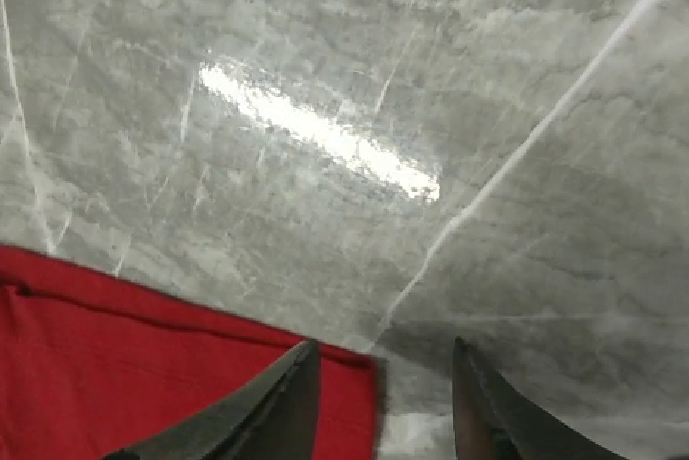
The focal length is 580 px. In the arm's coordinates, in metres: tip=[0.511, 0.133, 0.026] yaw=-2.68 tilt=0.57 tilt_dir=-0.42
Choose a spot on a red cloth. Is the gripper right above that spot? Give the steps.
Red cloth: at (80, 360)
Spot straight below the gripper: (397, 339)
Error right in the image ≈ -0.128 m
Error up in the image ≈ -0.037 m
Image right, in the arm's axes = (cos(yaw), sin(yaw)) = (cos(-2.68), sin(-2.68)) = (-0.895, -0.445)
Image up, in the arm's axes = (-sin(yaw), cos(yaw)) = (0.445, -0.895)
Move = error right × image right + error up × image up = -0.128 × (-0.895, -0.445) + (-0.037) × (0.445, -0.895) = (0.098, 0.090) m
New position = tip + move = (0.511, 0.133) + (0.098, 0.090) = (0.609, 0.223) m
Distance to move = √(0.098² + 0.090²) = 0.133 m
Lined up (within 0.02 m)? 0.133 ≥ 0.02, so no
